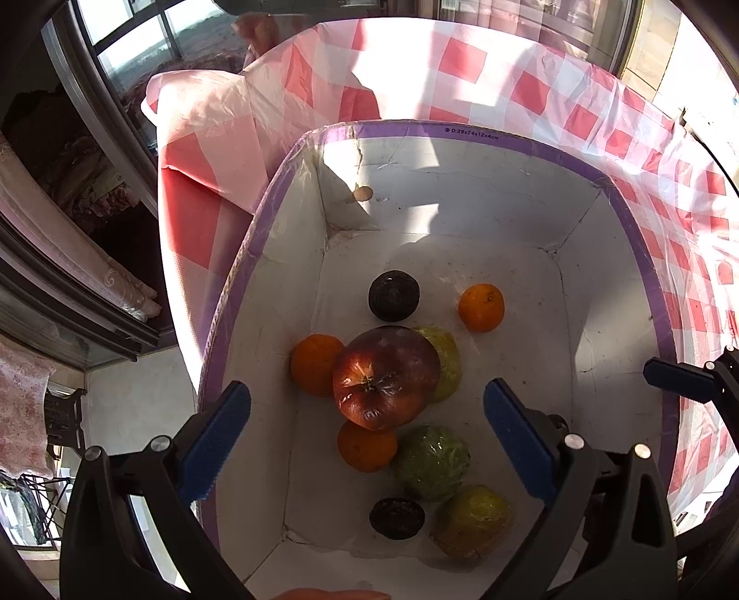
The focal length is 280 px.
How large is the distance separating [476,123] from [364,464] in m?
0.410

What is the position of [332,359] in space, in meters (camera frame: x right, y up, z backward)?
(-0.024, -0.038, -0.191)

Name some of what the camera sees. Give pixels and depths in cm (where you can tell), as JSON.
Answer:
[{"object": "wrapped green fruit", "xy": [432, 462], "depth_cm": 16.4}, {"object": "white box", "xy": [614, 296]}, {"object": "dark round fruit", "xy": [394, 296], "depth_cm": 21.9}, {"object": "yellowish fruit", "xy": [471, 519], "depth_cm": 14.5}, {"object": "large red apple", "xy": [386, 376], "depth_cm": 14.6}, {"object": "orange", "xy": [315, 365], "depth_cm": 18.7}]

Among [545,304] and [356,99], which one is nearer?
[545,304]

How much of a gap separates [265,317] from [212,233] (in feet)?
0.192

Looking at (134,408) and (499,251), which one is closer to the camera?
(499,251)

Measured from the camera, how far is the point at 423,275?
0.251m

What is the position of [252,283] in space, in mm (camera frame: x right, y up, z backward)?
(-61, 11, -143)

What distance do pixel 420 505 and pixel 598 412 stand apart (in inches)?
6.38

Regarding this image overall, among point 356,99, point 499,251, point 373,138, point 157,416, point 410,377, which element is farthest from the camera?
point 157,416

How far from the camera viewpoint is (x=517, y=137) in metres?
0.162

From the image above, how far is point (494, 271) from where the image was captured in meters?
0.249

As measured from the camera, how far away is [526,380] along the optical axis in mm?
210

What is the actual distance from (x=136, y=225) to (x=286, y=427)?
1.676 metres

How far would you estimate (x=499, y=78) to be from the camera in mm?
265

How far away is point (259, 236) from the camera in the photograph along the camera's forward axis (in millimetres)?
142

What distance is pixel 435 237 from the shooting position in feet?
0.869

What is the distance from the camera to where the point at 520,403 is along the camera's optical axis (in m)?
0.085
